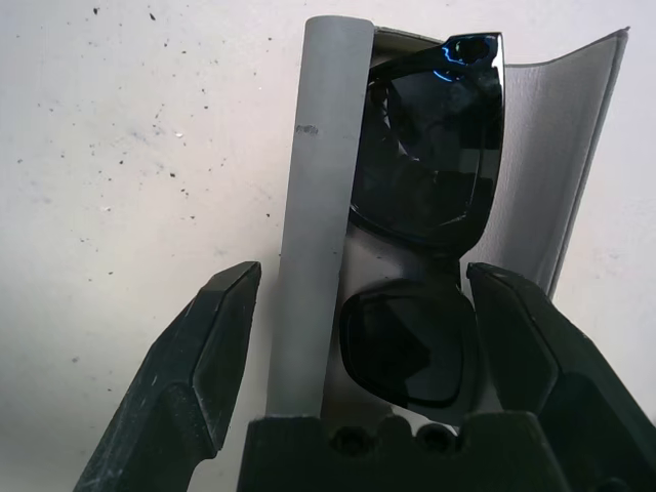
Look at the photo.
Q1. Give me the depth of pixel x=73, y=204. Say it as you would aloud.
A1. fifteen centimetres

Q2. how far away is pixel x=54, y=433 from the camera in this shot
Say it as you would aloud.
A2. eighteen centimetres

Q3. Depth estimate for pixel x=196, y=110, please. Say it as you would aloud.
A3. fifteen centimetres

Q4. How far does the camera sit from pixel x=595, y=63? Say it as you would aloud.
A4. eleven centimetres

